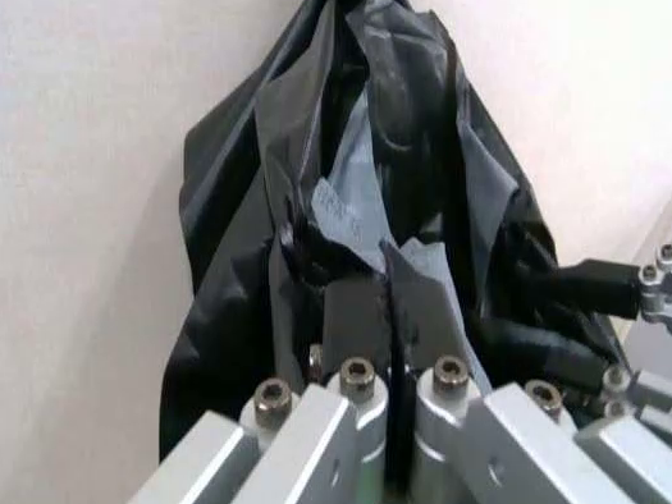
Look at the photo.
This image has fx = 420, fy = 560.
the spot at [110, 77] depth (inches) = 10
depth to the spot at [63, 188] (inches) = 11
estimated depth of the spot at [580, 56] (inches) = 16
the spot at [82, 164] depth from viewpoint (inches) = 11
